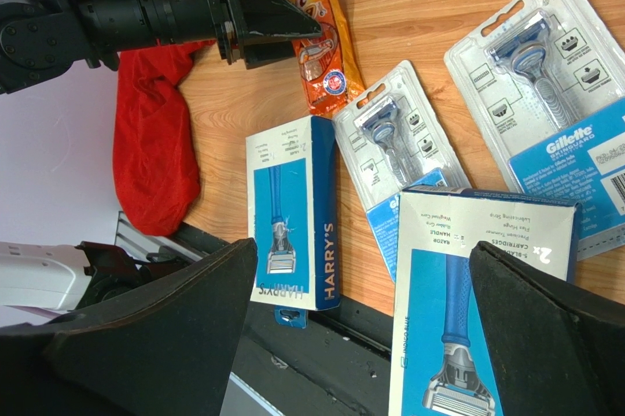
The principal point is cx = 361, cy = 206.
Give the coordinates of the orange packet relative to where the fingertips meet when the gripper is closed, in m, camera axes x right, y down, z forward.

-0.038, -0.174, 0.233

